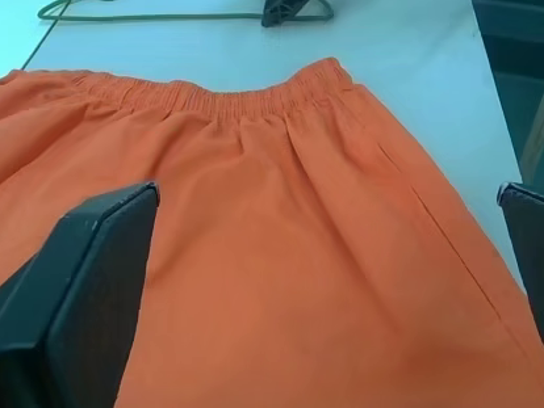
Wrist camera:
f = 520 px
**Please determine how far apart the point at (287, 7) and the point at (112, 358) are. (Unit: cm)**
Around 40.0 centimeters.

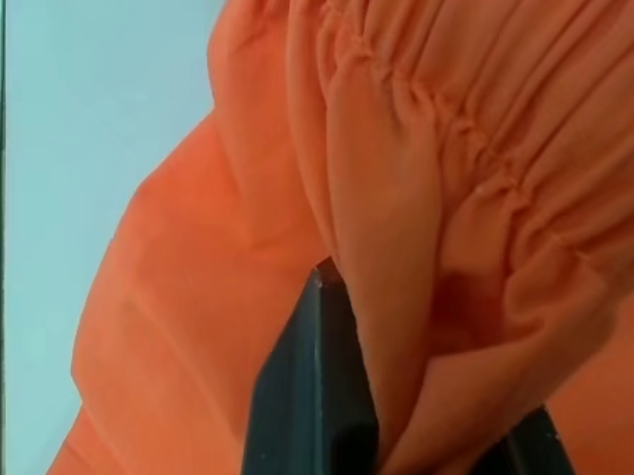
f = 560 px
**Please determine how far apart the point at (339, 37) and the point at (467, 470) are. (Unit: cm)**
Around 5.4 centimeters.

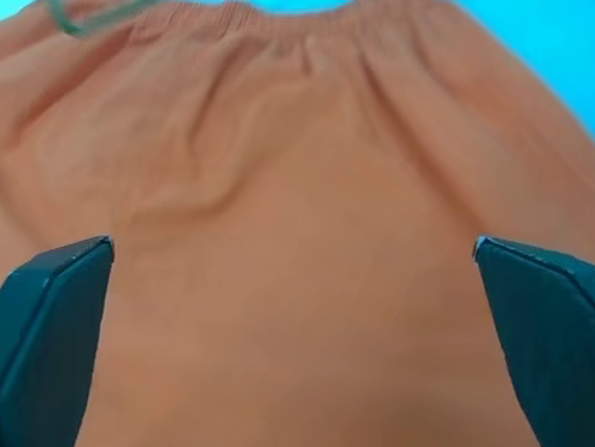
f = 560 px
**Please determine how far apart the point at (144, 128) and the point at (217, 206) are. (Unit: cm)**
Around 6.7 centimeters.

